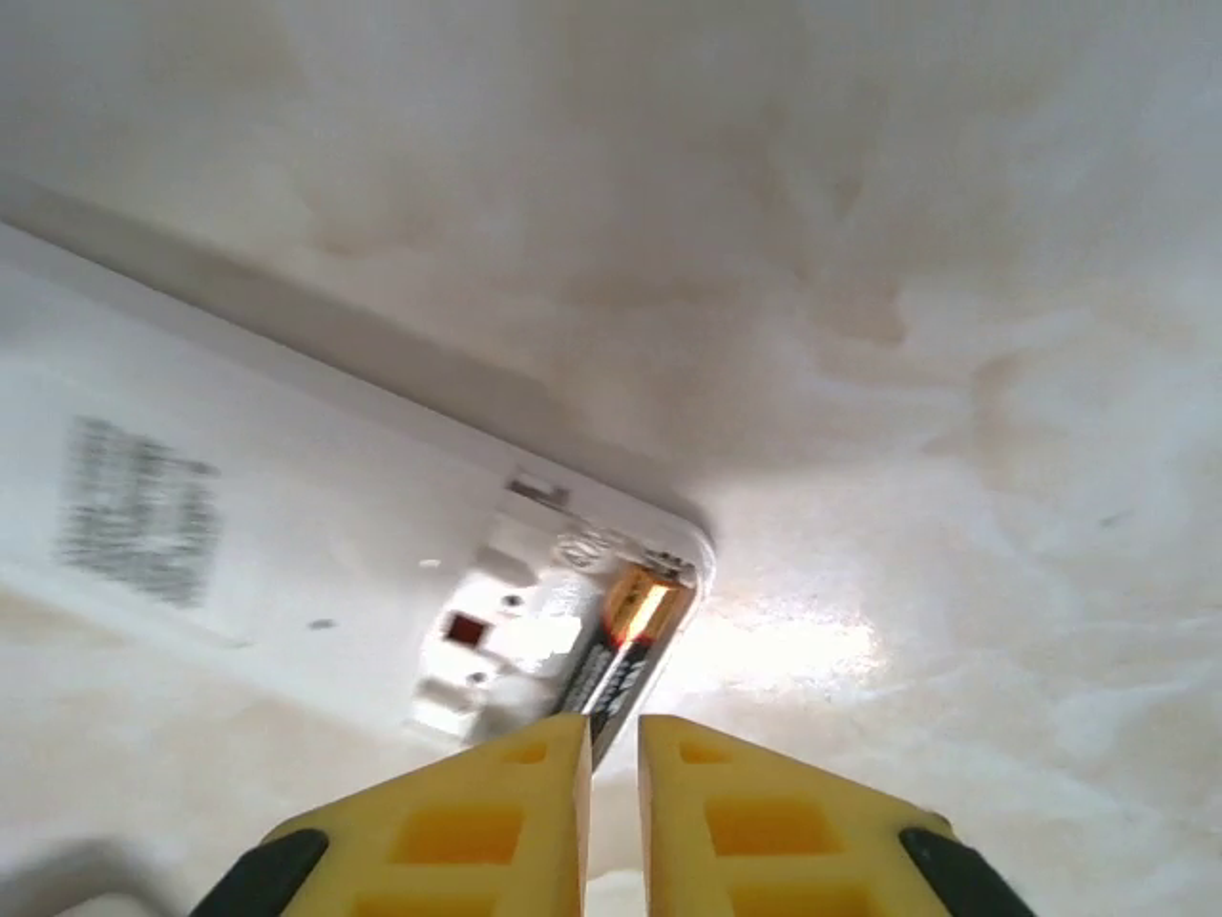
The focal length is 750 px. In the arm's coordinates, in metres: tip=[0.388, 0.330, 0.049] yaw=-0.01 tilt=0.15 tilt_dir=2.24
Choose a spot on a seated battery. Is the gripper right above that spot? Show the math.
Seated battery: pixel (629, 640)
Going straight down, the gripper lands at: (629, 645)
Gap right in the image ≈ 0.000 m
Gap up in the image ≈ 0.001 m
Image right, in the arm's axes = (cos(yaw), sin(yaw)) = (cos(-0.01), sin(-0.01)) = (1.000, -0.010)
Image up, in the arm's axes = (-sin(yaw), cos(yaw)) = (0.010, 1.000)
Move = gap right · image right + gap up · image up = 0.000 · (1.000, -0.010) + 0.001 · (0.010, 1.000) = (0.000, 0.001) m
Target = tip + move = (0.388, 0.330) + (0.000, 0.001) = (0.388, 0.331) m
Length of the move = √(0.000² + 0.001²) = 0.001 m
Lined up (within 0.02 m)? 0.001 < 0.02, so yes
